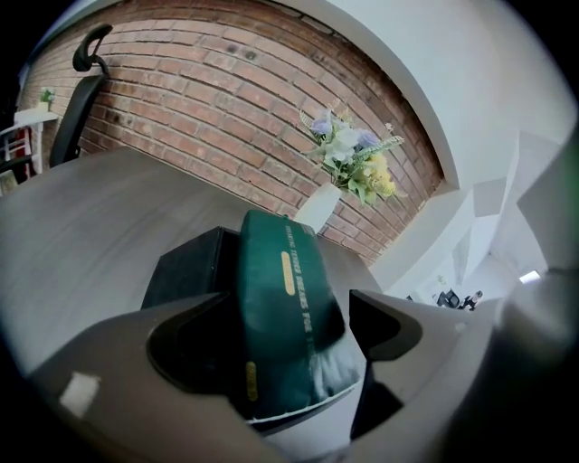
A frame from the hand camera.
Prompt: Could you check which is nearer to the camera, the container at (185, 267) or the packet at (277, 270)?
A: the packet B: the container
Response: A

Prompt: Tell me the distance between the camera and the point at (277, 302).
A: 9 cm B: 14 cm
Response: A

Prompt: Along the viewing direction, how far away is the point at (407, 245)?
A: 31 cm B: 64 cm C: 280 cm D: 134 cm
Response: B

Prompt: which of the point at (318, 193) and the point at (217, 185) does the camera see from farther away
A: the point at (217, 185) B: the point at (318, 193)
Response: A

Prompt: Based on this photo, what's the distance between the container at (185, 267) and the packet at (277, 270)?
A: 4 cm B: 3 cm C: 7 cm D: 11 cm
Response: D

